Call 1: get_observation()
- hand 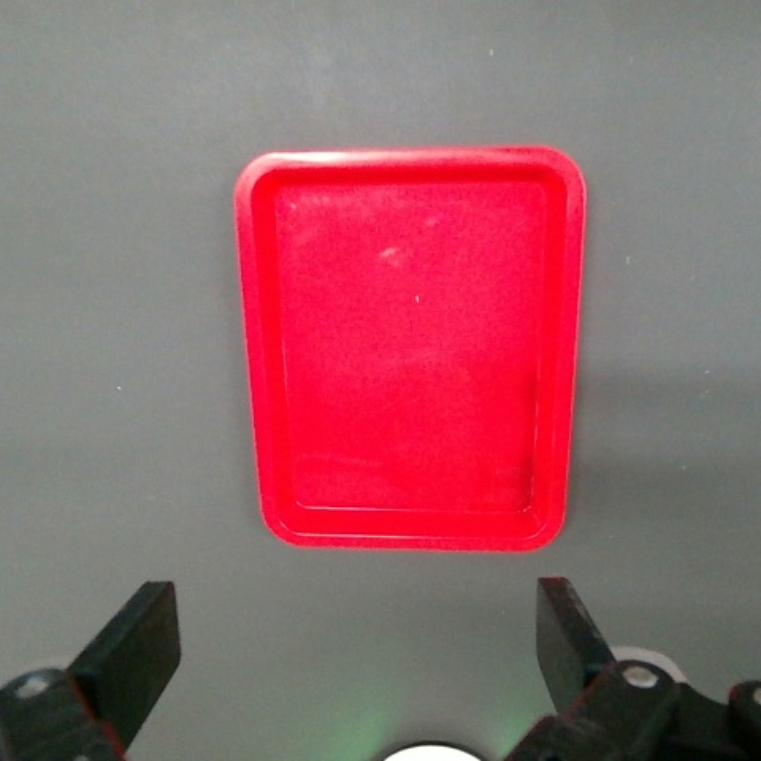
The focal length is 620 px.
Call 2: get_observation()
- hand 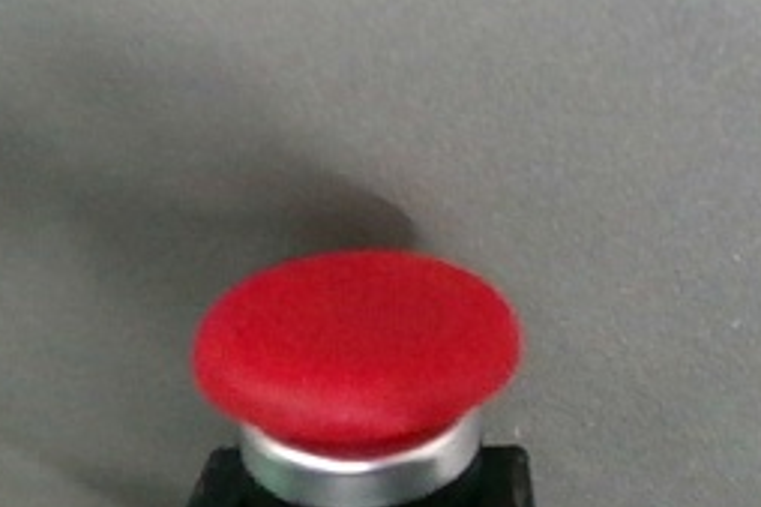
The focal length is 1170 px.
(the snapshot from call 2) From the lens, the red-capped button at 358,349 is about 13.1 cm away.
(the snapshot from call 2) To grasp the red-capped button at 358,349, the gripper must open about 3.7 cm.
